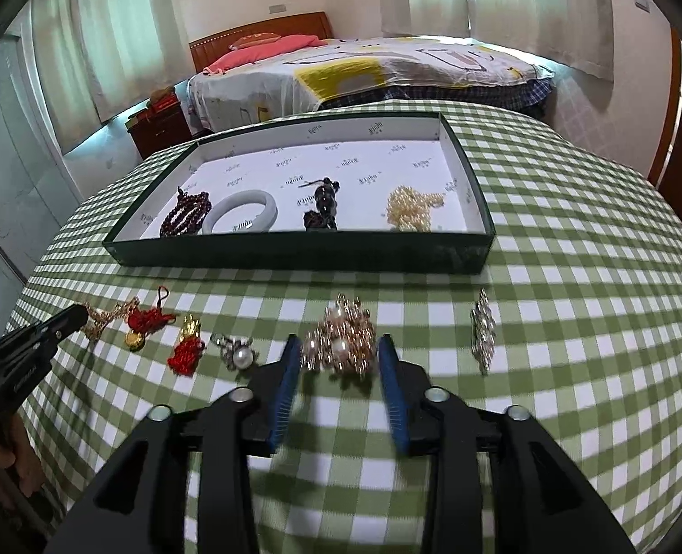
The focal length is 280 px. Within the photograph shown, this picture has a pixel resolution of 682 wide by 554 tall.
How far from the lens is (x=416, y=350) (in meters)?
0.138

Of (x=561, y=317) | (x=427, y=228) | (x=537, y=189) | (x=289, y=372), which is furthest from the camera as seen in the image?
(x=537, y=189)

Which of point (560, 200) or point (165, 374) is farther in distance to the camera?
point (560, 200)

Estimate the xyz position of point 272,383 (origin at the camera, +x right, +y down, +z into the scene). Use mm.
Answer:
(-22, 35, 84)

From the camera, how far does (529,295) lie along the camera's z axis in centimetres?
14.6

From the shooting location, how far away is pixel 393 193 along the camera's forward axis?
21.0 cm

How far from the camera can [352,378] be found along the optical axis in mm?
134

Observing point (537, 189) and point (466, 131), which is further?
point (466, 131)

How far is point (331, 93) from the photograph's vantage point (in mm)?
512

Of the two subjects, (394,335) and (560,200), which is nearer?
(394,335)

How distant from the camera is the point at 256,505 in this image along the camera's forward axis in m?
0.094

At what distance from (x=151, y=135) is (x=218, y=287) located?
7.226 ft

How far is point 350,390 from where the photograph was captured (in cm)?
13.0

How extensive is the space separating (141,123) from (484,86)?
7.137 ft

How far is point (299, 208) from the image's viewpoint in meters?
0.228

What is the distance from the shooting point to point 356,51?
0.728 m

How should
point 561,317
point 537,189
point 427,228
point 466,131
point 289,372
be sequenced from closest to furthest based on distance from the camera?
point 289,372 < point 561,317 < point 427,228 < point 537,189 < point 466,131

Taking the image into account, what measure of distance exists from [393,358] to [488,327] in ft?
0.222

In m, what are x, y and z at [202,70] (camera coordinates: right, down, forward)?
(-1.173, -1.744, 1.629)

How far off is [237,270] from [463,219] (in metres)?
0.173

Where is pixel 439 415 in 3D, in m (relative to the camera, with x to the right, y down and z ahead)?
(0.028, 0.039, 0.067)

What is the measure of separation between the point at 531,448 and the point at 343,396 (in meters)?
0.094

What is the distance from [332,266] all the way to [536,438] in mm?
147
